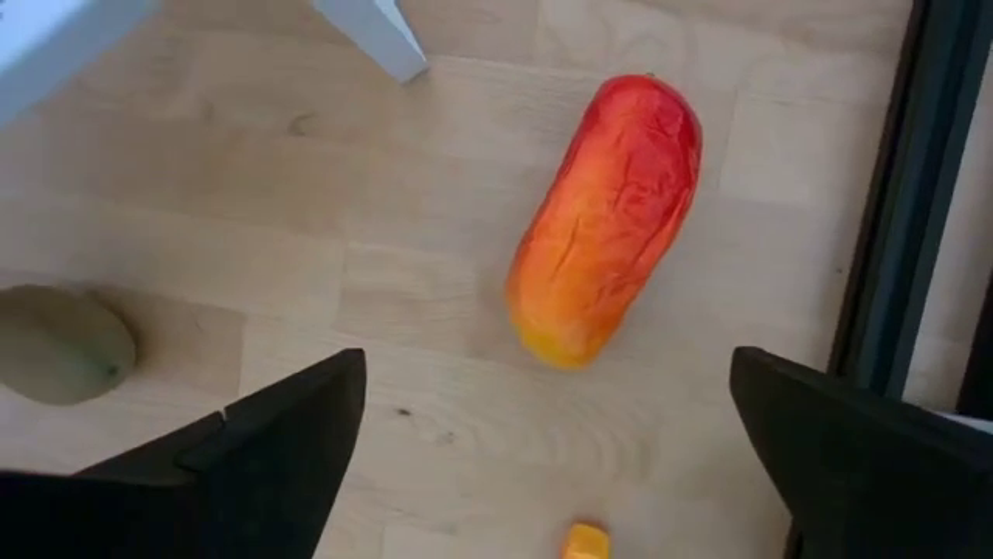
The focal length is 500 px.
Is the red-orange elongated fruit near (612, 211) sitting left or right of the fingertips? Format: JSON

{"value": "right"}

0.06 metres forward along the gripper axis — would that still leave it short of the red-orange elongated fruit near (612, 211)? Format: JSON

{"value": true}

